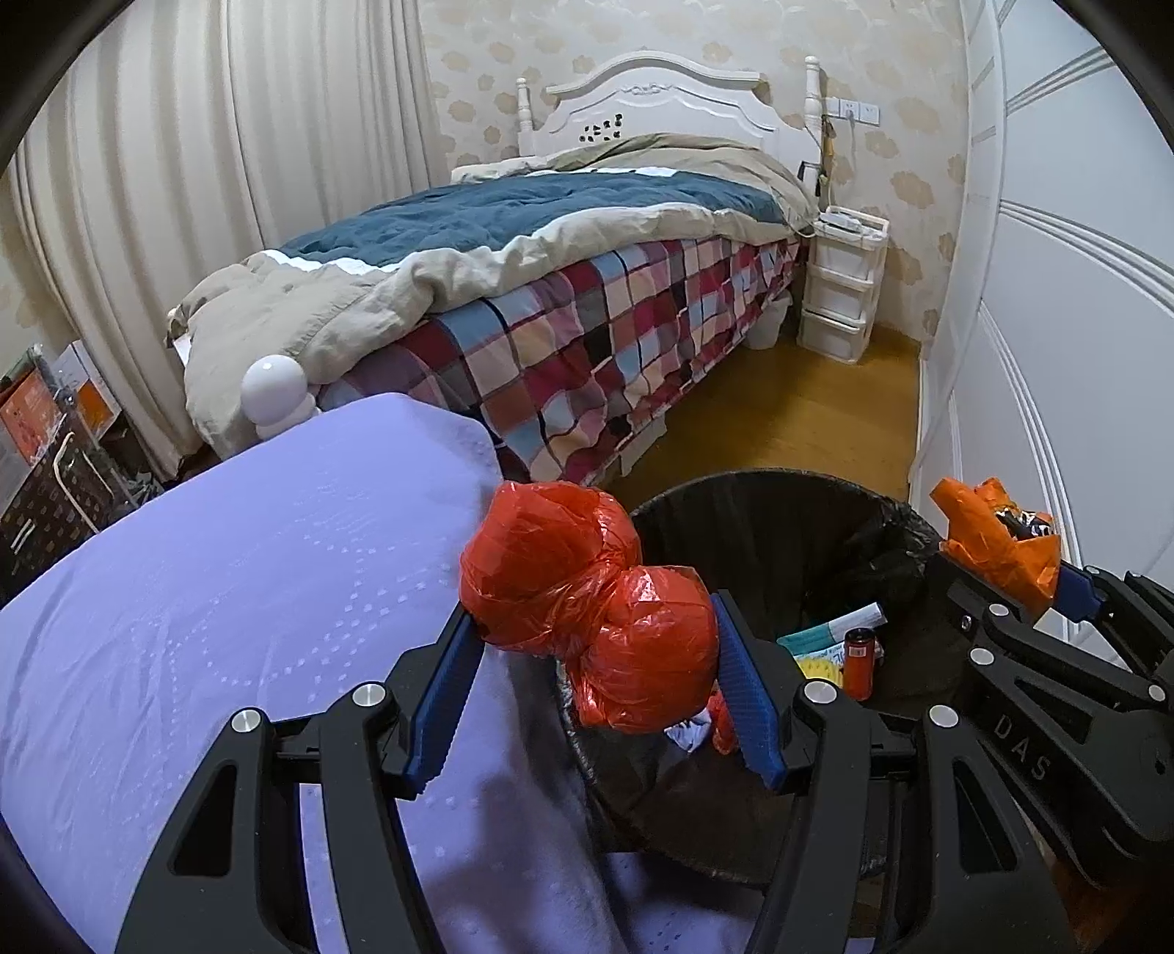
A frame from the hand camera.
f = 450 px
Input: Is there more horizontal room between the black-lined trash bin seen at (805,548) and the right edge of the photo than between it and the left edge? Return JSON.
Output: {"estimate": "no"}
Input: Suppose someone pokes the purple cloth seen at (283,577) so it slides left in the picture; does it go toward the centre or away from the centre of the frame? Return JSON.
Output: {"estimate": "away from the centre"}
